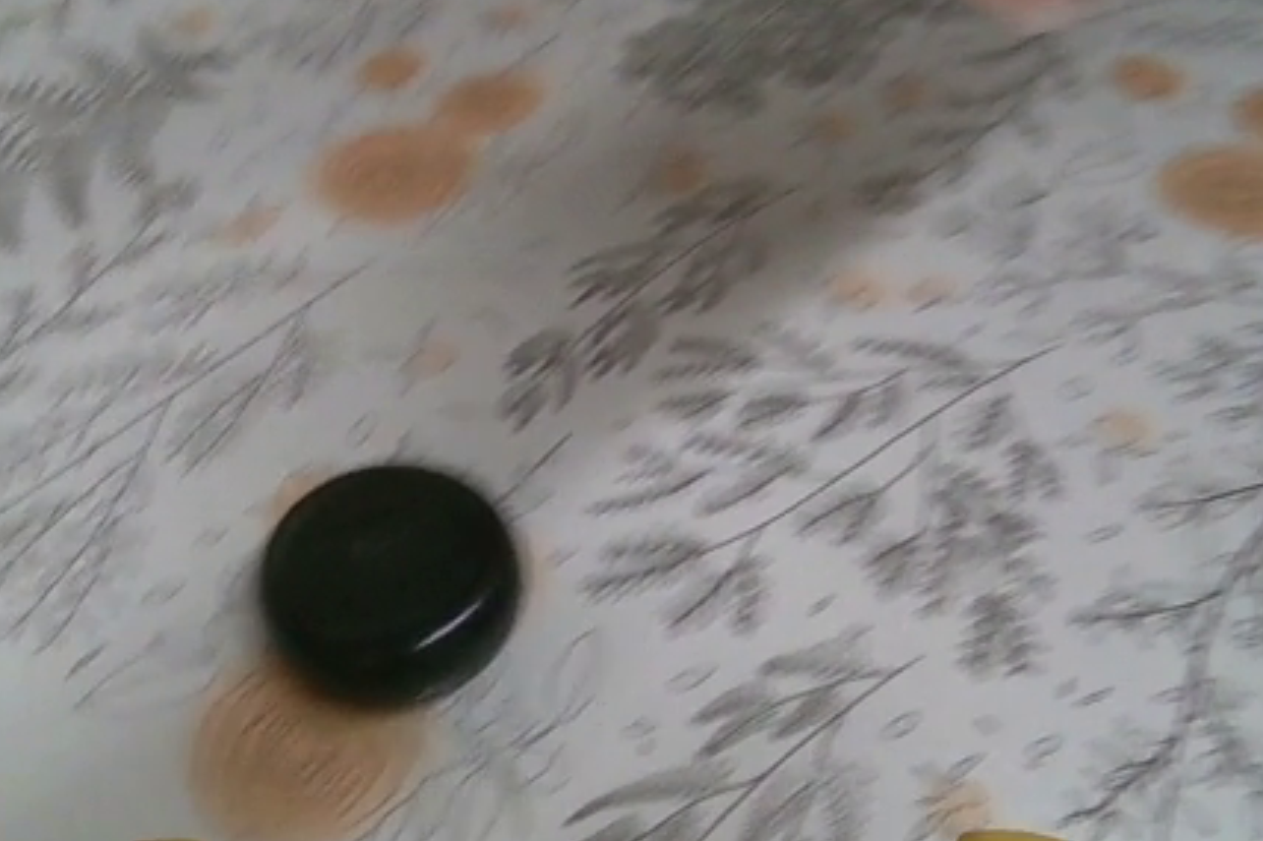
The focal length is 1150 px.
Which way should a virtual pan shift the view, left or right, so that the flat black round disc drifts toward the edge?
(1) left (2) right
2

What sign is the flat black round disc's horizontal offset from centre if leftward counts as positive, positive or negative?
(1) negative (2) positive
2

